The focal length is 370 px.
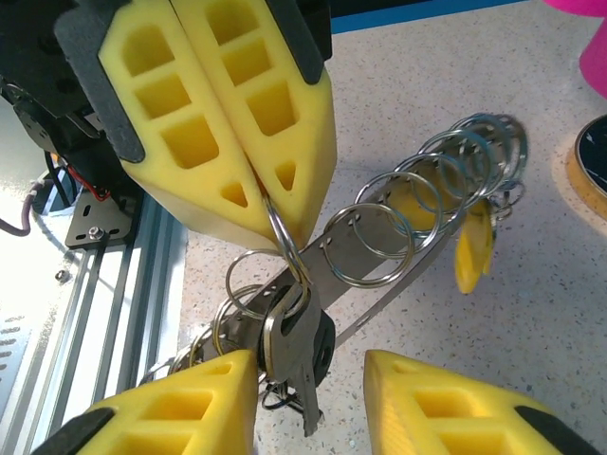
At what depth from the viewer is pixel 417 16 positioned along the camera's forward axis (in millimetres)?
579

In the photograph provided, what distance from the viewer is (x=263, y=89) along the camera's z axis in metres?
0.083

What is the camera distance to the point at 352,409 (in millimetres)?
259

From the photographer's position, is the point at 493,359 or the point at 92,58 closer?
the point at 92,58

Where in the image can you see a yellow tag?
(471, 251)

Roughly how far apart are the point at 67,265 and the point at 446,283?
35.4 centimetres

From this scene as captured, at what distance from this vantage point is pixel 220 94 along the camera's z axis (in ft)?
0.270

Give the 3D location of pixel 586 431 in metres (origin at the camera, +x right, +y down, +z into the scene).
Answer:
(0.179, 0.128, 0.234)

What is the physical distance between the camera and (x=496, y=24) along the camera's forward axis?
20.71 inches

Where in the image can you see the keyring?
[379, 248]

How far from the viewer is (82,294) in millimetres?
341

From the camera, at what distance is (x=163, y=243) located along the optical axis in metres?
0.371

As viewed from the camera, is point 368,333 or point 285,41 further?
point 368,333

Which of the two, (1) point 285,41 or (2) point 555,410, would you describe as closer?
(1) point 285,41

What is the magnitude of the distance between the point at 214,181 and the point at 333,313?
237mm

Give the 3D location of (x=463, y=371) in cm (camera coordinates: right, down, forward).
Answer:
(11.3, 10.0, 26.4)

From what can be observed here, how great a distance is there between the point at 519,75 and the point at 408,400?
50.8 cm

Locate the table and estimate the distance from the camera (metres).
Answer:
[446, 85], 0.457 metres

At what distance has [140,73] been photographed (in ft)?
0.279

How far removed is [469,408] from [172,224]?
14.30 inches
